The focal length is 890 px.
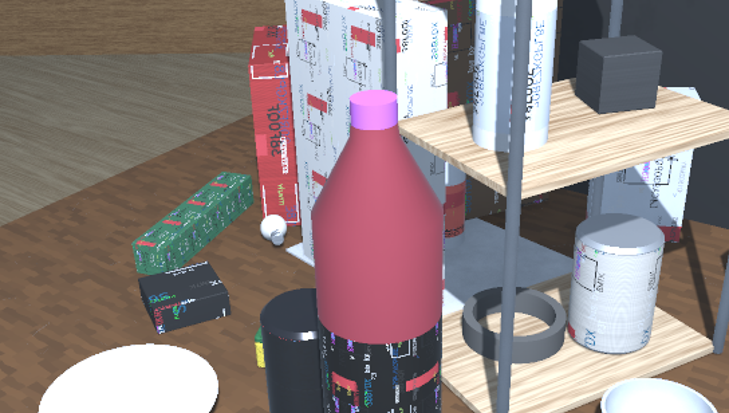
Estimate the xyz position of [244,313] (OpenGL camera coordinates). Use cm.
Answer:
(-12.4, -11.1, -91.0)

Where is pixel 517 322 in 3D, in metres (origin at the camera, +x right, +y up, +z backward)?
(0.148, -0.112, -0.865)

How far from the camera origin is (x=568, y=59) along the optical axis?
1306mm

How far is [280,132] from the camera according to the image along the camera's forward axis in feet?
3.369

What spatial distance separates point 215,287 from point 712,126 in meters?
0.485

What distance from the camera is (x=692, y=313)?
2.914ft

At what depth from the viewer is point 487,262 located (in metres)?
0.984

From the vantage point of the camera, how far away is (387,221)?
55.5 centimetres

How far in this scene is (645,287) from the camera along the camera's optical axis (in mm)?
783

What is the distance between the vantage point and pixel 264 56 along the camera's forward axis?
1.015m

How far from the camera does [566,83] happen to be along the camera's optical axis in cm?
83.1

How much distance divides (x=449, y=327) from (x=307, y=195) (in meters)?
0.219

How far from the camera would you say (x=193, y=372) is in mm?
799

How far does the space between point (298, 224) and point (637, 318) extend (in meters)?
0.436

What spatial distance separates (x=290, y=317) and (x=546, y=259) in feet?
1.261

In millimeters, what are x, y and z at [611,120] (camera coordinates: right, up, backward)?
(202, 70, -746)
